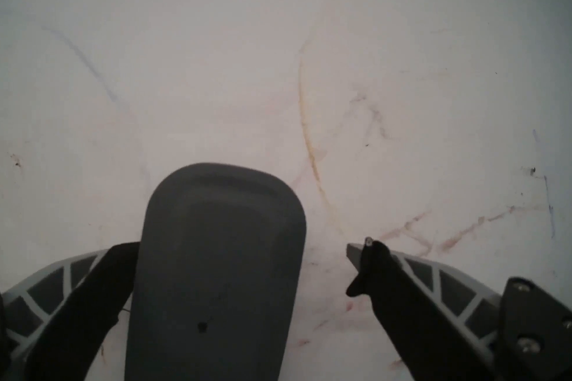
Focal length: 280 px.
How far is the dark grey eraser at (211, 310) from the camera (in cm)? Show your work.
Real span ~ 5.8 cm
Edges: (132, 297), (289, 324)
Span in the image = sqrt((289 - 132)**2 + (324 - 297)**2) = 159 px
Depth = focal length * real span / span in the image = 280 * 5.8 / 159 = 10.2 cm
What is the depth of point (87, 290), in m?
0.074
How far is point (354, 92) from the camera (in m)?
0.128
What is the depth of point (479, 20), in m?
0.136
